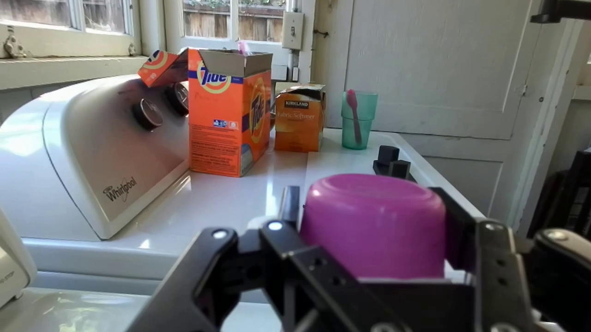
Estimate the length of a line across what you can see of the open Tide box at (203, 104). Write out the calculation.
Actual size ≈ 21.6 cm
Opposite edges: (202, 172), (205, 50)
Apparent size = √((205 − 202)² + (172 − 50)²) = 122 px
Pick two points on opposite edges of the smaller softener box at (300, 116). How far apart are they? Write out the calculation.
Actual size ≈ 15.4 cm
Opposite edges: (300, 85), (300, 151)
Apparent size = 151 − 85 = 66 px
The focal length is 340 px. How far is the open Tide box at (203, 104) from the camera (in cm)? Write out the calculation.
Depth = focal length × actual size / apparent size = 340 × 21.6 / 122 = 60.2 cm
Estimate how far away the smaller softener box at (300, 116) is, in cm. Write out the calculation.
Depth = focal length × actual size / apparent size = 340 × 15.4 / 66 = 79.3 cm
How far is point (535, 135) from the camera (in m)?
1.244
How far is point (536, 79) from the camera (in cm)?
119.6
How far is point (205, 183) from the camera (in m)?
0.585
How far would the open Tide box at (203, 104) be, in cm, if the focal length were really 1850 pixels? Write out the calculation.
Depth = focal length × actual size / apparent size = 1850 × 21.6 / 122 = 327.5 cm
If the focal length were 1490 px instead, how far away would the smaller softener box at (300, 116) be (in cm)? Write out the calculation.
Depth = focal length × actual size / apparent size = 1490 × 15.4 / 66 = 347.7 cm
